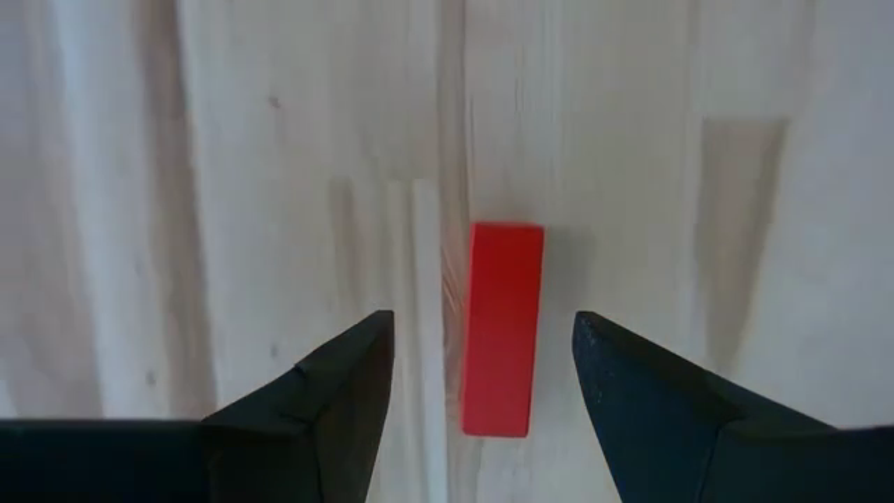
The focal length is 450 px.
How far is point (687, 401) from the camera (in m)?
0.07
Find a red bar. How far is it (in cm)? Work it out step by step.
Pixel: (504, 329)
Edges: (495, 436), (507, 222)
Size in pixels = sqrt((507 - 495)**2 + (436 - 222)**2) = 214 px
Real size ~ 6.9 cm
Distance from the camera = focal length * real size / size in pixels = 450 * 6.9 / 214 = 14.5 cm
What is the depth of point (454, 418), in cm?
17.7
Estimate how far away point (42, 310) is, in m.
0.17
